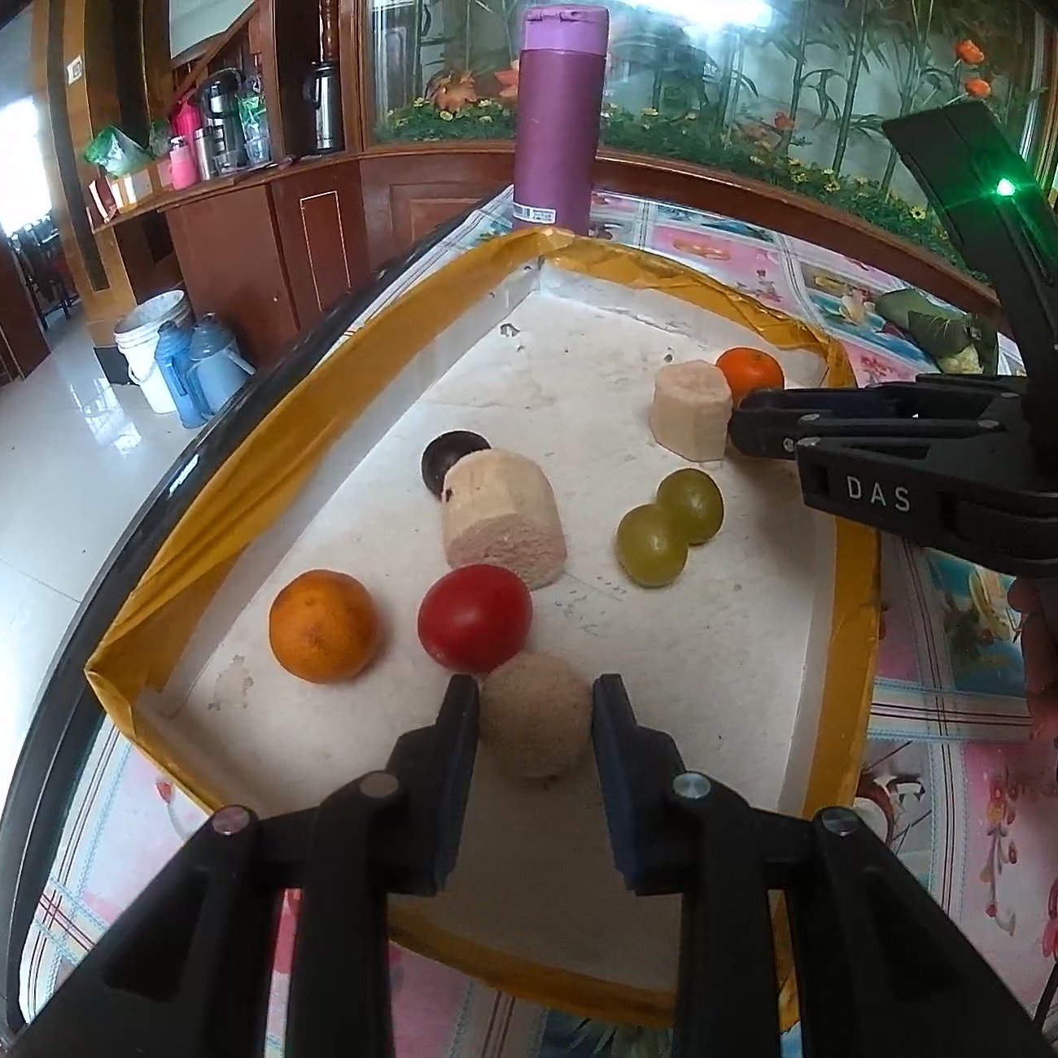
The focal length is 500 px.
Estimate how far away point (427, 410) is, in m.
0.206
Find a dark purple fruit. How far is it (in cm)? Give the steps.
Pixel: (452, 442)
Edge pixels: (423, 482), (472, 432)
Apparent size = sqrt((472 - 423)**2 + (482 - 432)**2) = 70 px
Actual size ~ 2.5 cm
Depth = focal length * actual size / apparent size = 500 * 2.5 / 70 = 17.9 cm
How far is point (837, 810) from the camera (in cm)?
6.4
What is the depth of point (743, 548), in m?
0.174
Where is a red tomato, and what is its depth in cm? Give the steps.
Pixel: (474, 618)
Edge pixels: (417, 618), (531, 618)
Apparent size = 531 - 417 = 114 px
Actual size ~ 3.0 cm
Depth = focal length * actual size / apparent size = 500 * 3.0 / 114 = 13.2 cm
